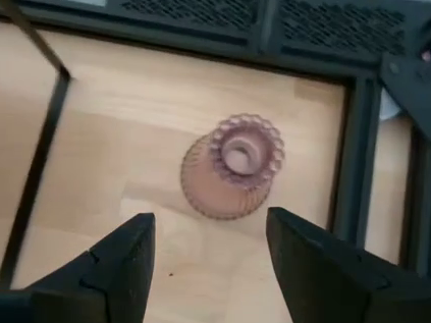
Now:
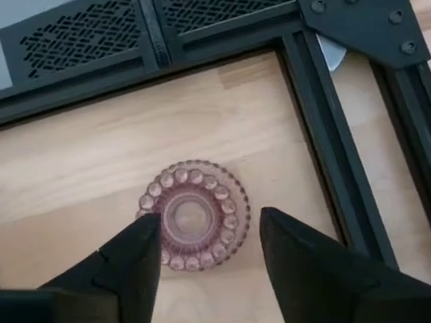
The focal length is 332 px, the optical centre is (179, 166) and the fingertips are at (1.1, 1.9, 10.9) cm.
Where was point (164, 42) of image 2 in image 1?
[269, 37]
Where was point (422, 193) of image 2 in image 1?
[403, 241]
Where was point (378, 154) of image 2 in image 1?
[385, 199]
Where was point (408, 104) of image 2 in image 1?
[425, 171]
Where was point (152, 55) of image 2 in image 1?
[256, 41]
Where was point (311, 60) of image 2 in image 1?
[370, 105]
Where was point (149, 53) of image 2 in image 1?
[254, 39]
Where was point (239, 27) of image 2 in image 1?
[331, 55]
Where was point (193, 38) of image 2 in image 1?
[292, 45]
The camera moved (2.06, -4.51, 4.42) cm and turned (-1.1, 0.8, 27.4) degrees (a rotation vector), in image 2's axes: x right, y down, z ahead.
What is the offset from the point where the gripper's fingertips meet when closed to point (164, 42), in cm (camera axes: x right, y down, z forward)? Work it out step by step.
In image 1: (269, 37)
Lens distortion: small
Corrected for the turn = (269, 37) rotated by (1.1, -0.8, -27.4) degrees = (194, 4)
Parallax in y = 4 - 42 = -38 px
Pixels from centre = 4 - 166 = -162 px
Depth = (focal length × move down - pixels from centre × move ahead) / parallax = (332 × (-4.51) - (-162) × 4.42) / (-38) = (-1497.32 - (-716.04)) / (-38) = -781.28 / (-38) = 20.6 cm
Right of the camera = (x - centre x) × depth / focal length = (164 - 179) × 20.6 / 332 = -0.9 cm
Down from the camera = (y - centre y) × depth / focal length = (42 - 166) × 20.6 / 332 = -7.7 cm
From the fingertips = (right, down, depth) - fingertips = (-0.9, -7.7, 20.6) - (1.1, 1.9, 10.9) = (-2.0, -9.6, 9.7) cm
Between the fingers? no
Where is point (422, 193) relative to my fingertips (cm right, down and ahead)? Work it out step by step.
In image 1: (403, 241)
Lens distortion: small
Corrected for the turn = (403, 241) rotated by (1.1, -0.8, -27.4) degrees = (404, 125)
Parallax in y = 125 - 193 = -68 px
Pixels from centre = 125 - 166 = -41 px
Depth = (focal length × move down - pixels from centre × move ahead) / parallax = (332 × (-4.51) - (-41) × 4.42) / (-68) = (-1497.32 - (-181.22)) / (-68) = -1316.1 / (-68) = 19.4 cm
Right of the camera ≈ 14.4 cm
Down from the camera ≈ 1.6 cm
From the fingertips = (right, down, depth) - fingertips = (14.4, 1.6, 19.4) - (1.1, 1.9, 10.9) = (13.3, -0.3, 8.5) cm
Between the fingers? no
